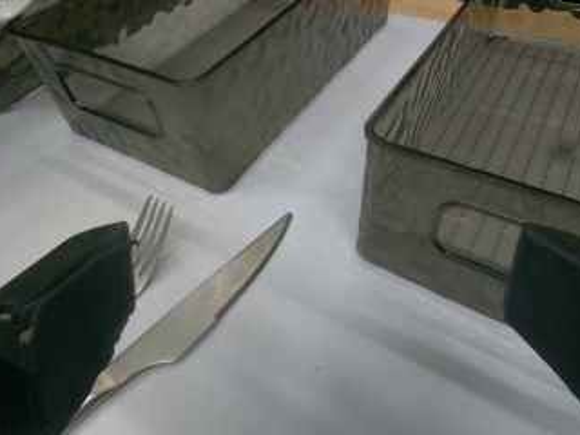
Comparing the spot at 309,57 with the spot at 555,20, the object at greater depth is the spot at 555,20.
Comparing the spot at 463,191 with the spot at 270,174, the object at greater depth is the spot at 270,174.
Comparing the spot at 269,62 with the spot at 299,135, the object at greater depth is the spot at 299,135.
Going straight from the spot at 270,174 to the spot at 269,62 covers 0.07 meters.
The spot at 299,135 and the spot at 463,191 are 0.15 meters apart.
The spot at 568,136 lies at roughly 0.24 meters from the camera.
